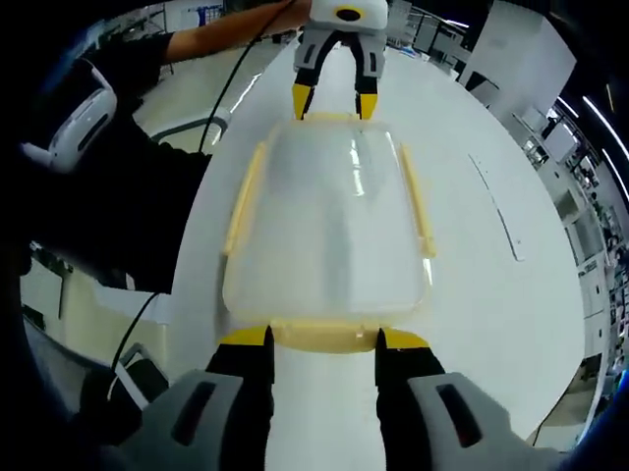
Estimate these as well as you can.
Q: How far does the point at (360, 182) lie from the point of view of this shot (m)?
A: Approx. 0.212 meters
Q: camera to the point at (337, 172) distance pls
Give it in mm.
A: Approx. 213 millimeters
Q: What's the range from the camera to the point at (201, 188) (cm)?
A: Approx. 26.6 centimeters
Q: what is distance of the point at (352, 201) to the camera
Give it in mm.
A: Approx. 205 millimeters
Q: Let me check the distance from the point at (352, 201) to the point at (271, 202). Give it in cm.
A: Approx. 8.0 centimeters
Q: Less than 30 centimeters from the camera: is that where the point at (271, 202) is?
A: Yes
